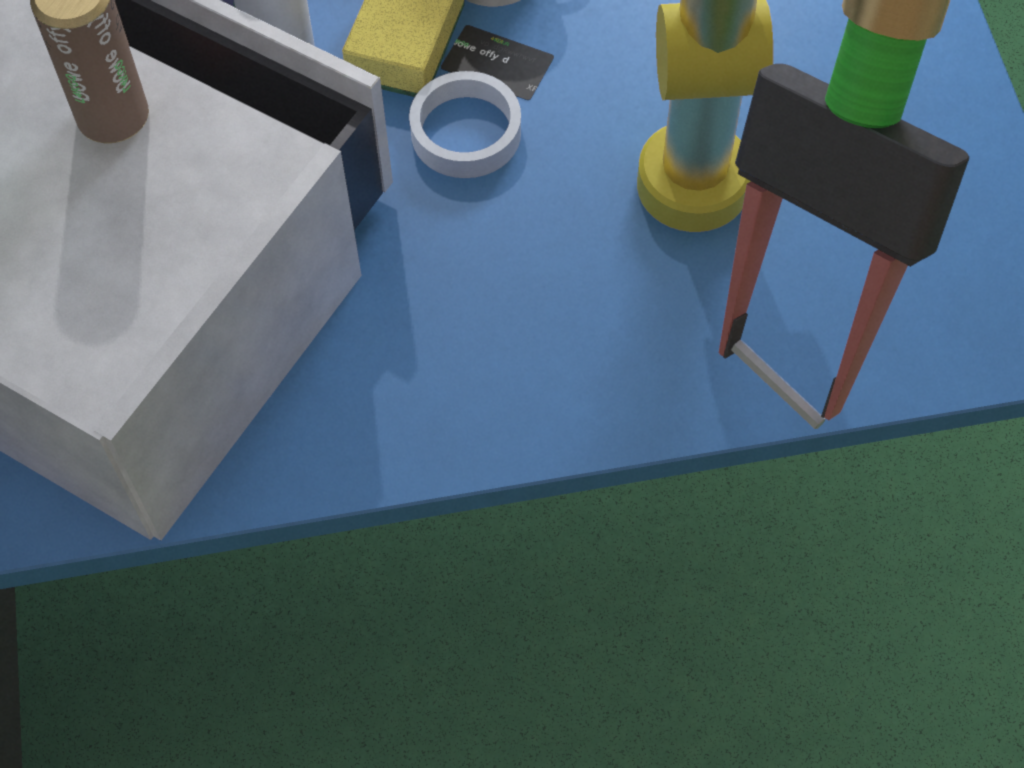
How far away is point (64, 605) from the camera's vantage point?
2218 millimetres

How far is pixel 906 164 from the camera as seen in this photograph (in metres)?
0.909

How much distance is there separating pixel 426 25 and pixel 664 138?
0.229 m

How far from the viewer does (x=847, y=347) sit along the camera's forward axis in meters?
0.984

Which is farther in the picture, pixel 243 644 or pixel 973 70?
pixel 243 644

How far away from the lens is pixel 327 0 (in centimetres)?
148.1

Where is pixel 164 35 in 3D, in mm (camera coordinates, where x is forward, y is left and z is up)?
(1336, 279, 280)

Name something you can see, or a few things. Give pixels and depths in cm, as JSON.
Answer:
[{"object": "card", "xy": [499, 60], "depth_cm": 144.6}, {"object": "can", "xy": [93, 66], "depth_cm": 112.3}]

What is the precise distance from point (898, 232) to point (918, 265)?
432 millimetres

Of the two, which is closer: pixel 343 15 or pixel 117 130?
pixel 117 130

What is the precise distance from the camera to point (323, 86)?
1277mm

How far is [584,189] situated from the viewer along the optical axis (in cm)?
138.2

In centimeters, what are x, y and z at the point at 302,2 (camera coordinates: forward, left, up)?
(139.0, 17.5, 31.9)

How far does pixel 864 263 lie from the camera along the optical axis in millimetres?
1346

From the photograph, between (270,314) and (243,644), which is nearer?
(270,314)

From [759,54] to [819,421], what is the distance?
0.309m

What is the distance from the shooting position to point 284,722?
2.140 meters

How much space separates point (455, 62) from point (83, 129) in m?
0.375
